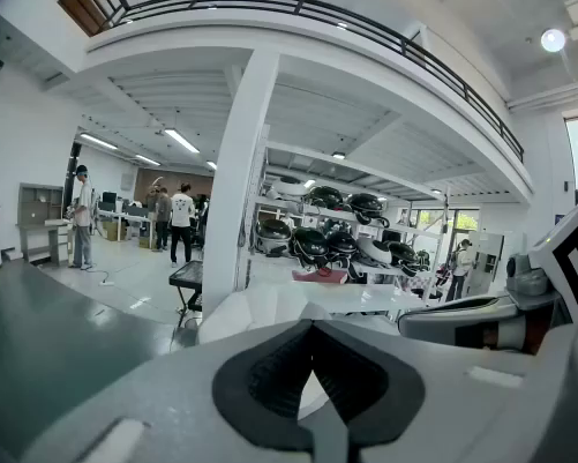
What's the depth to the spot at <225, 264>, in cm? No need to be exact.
The depth is 115 cm.
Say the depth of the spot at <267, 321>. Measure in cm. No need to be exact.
That's 110 cm.
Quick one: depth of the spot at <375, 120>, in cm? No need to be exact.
196 cm, roughly.
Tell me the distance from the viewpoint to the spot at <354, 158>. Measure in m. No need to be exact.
Somewhere near 3.08 m.
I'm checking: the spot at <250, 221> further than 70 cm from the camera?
yes
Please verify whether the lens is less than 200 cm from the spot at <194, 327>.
yes
